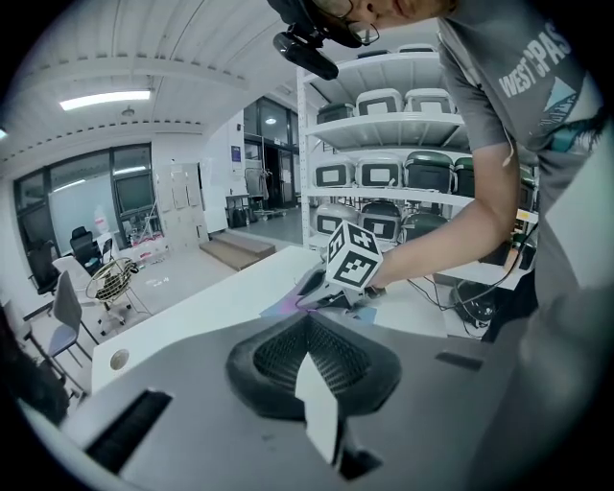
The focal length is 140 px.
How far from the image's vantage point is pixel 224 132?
9.646 ft

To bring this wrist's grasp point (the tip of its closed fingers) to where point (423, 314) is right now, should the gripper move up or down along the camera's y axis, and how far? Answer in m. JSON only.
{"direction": "down", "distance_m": 0.111}

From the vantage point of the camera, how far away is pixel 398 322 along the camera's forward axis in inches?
10.01

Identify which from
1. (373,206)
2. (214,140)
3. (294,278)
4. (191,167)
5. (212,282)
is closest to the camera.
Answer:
(294,278)

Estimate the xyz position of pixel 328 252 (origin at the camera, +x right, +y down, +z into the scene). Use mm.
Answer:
(34, 16, 244)

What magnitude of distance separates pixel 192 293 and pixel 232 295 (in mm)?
1694

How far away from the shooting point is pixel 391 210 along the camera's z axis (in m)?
0.940

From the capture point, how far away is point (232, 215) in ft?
9.995

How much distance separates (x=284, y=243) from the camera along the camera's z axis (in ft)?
7.238

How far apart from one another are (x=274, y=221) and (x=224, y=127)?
9.600 feet

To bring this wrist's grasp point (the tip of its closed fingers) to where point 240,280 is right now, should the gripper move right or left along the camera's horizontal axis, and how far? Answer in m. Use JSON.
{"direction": "left", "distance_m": 0.220}

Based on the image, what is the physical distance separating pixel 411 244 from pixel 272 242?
88.62 inches

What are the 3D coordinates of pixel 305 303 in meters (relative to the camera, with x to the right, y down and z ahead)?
(-0.005, 0.117, 0.267)

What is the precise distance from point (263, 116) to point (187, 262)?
17.438 ft

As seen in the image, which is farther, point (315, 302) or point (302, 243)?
point (302, 243)

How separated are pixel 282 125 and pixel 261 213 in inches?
163.45

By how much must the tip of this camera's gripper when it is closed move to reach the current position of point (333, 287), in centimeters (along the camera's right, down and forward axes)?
(3.4, 2.0, 12.3)

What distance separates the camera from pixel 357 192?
80.7 centimetres

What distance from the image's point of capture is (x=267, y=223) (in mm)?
3390

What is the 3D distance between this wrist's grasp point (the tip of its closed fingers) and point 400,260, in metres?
0.178

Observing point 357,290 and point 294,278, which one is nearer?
point 357,290

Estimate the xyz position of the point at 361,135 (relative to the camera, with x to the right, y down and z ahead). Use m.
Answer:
(0.376, -0.766, 0.859)

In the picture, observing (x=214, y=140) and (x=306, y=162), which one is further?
(x=214, y=140)

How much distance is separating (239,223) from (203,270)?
4.930 feet

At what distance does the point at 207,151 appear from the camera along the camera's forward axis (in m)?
2.708

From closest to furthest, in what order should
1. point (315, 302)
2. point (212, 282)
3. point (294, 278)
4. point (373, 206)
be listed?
1. point (315, 302)
2. point (294, 278)
3. point (373, 206)
4. point (212, 282)

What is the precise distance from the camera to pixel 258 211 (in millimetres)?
3981
